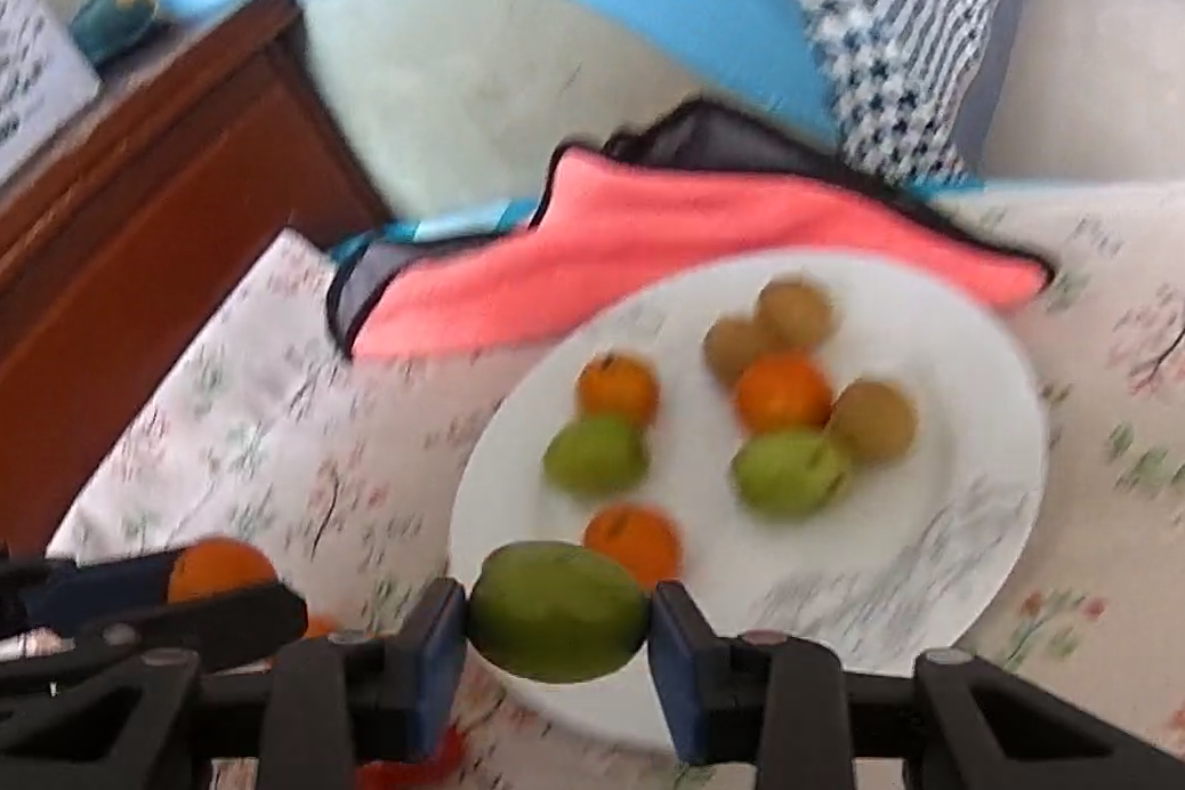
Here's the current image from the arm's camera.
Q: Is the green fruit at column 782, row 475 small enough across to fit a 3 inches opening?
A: yes
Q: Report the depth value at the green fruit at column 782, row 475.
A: 9.7 inches
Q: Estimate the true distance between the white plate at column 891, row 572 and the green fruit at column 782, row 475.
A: 1.7 inches
